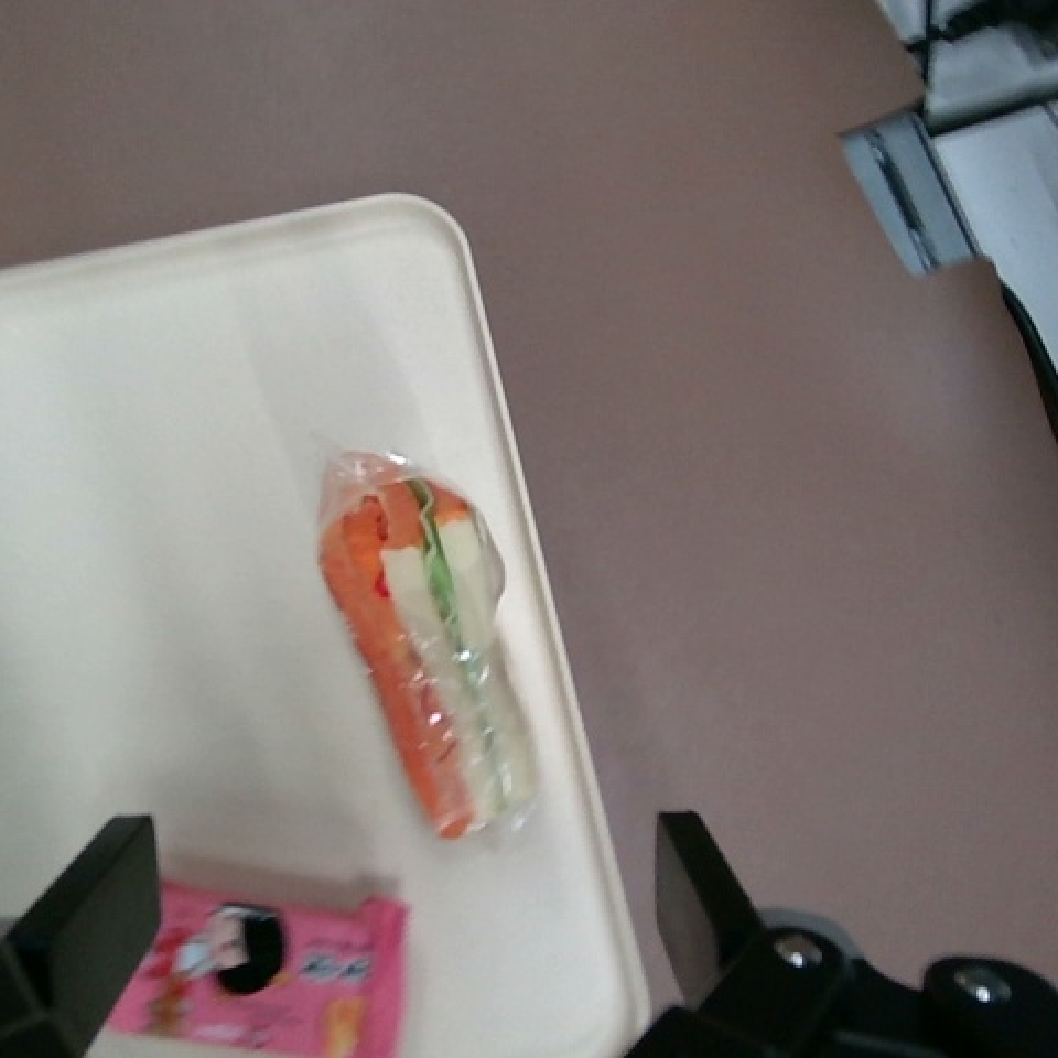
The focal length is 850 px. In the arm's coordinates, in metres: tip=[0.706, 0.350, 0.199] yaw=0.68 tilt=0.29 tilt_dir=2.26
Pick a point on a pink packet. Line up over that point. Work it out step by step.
Pink packet: at (245, 975)
Spot straight below the gripper: (446, 748)
Gap right in the image ≈ -0.073 m
Gap up in the image ≈ -0.080 m
Image right, in the arm's axes = (cos(yaw), sin(yaw)) = (cos(0.68), sin(0.68)) = (0.778, 0.629)
Image up, in the arm's axes = (-sin(yaw), cos(yaw)) = (-0.629, 0.778)
Move = gap right * image right + gap up * image up = -0.073 * (0.778, 0.629) + (-0.080) * (-0.629, 0.778) = (-0.006, -0.108) m
Goal = tip + move = (0.706, 0.350) + (-0.006, -0.108) = (0.700, 0.242) m
Length of the move = sqrt((-0.006)^2 + (-0.108)^2) = 0.108 m
Lined up before the move (within 0.02 m)? 0.108 >= 0.02, so no
